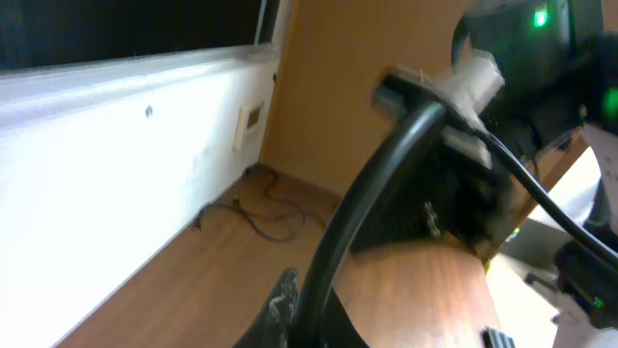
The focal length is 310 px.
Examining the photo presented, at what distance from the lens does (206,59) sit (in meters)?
0.64

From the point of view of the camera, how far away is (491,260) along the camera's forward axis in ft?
3.37

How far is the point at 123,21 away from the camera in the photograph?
497 millimetres

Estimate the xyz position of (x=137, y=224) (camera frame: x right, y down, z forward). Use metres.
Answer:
(-0.311, 0.090, 0.563)

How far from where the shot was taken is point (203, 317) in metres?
0.57

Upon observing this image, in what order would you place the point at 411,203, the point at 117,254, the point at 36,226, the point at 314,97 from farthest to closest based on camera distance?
the point at 314,97 > the point at 117,254 > the point at 36,226 > the point at 411,203

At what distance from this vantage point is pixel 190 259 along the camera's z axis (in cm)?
67.9

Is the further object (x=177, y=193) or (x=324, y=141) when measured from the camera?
(x=324, y=141)

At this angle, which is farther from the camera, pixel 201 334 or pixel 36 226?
pixel 201 334

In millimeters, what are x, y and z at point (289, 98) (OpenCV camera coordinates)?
(-67, -249, 1022)

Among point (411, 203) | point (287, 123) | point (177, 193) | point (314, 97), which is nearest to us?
point (411, 203)

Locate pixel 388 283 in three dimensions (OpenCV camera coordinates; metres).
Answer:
(0.198, 0.273, 0.784)

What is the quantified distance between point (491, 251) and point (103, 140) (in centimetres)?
109.8

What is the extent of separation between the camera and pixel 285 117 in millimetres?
1054

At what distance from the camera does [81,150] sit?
1.268 ft

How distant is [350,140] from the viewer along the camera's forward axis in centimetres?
101.6

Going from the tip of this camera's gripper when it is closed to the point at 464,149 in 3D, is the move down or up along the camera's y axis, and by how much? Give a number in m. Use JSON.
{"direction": "up", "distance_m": 0.049}

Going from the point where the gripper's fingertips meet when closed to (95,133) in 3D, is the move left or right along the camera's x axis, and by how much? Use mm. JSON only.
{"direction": "left", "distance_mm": 273}

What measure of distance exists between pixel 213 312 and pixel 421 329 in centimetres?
44.8

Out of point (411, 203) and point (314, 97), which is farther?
point (314, 97)

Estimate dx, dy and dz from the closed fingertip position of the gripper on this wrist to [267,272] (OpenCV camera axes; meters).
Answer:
(-0.094, 0.186, 0.614)

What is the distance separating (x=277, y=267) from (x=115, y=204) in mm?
377

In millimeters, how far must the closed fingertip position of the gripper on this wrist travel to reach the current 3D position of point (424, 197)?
138

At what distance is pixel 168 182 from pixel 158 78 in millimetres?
206

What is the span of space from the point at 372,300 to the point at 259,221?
1.145 ft

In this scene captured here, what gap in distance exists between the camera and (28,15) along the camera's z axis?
0.38 metres

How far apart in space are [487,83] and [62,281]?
0.56 m
